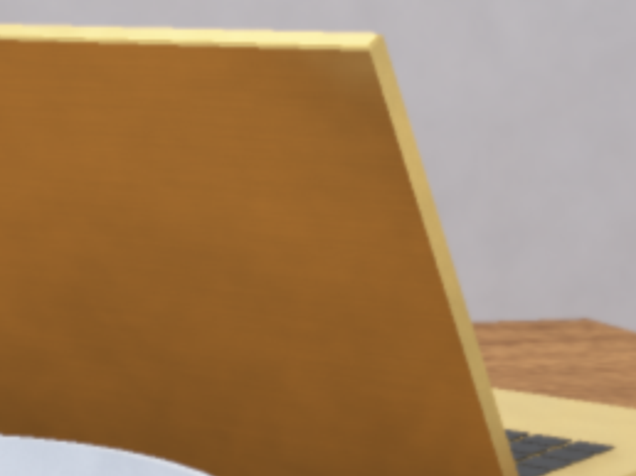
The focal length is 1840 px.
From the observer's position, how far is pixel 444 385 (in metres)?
0.58

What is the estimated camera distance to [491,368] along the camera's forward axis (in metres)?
0.98

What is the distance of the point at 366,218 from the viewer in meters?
0.55

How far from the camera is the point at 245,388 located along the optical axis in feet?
2.10

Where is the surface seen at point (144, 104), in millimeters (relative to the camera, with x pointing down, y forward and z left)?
(-41, 571, 54)

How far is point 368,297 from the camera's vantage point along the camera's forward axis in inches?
22.67

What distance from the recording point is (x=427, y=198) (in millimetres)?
543

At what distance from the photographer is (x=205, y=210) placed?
0.59 m

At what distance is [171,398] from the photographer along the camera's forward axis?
66.6cm

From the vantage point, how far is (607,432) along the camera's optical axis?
76.4cm
